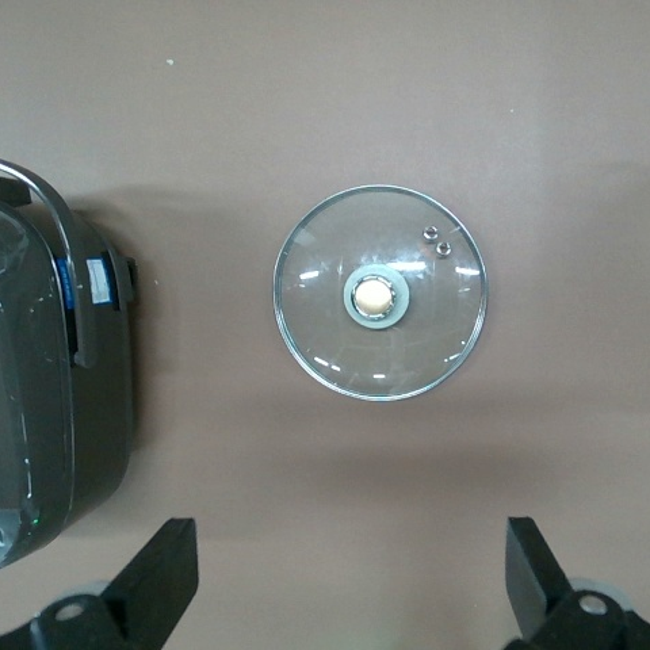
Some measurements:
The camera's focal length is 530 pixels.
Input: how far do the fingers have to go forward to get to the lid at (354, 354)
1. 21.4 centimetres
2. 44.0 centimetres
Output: 2. 44.0 centimetres
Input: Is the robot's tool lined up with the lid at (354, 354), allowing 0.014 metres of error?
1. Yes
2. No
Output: 2. No
